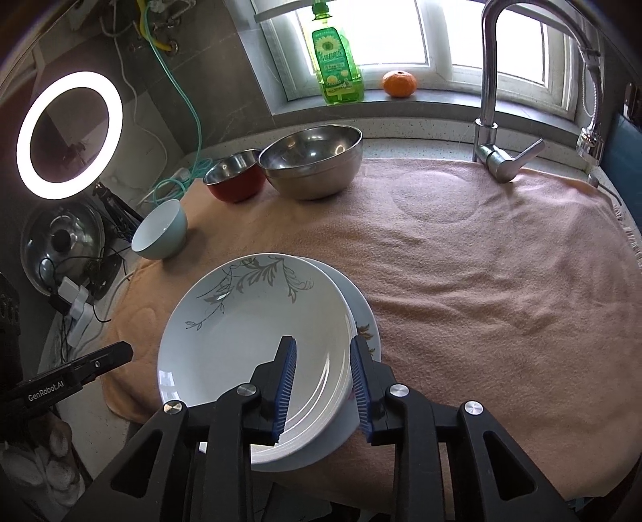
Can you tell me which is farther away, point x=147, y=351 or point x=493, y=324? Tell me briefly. Farther: point x=147, y=351
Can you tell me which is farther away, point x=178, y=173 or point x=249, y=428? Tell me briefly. Farther: point x=178, y=173
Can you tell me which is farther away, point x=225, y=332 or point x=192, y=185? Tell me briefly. Farther: point x=192, y=185
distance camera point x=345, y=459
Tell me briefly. 6.2 in from the camera.
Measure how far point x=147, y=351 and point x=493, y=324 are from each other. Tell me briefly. Just about 16.0 in.
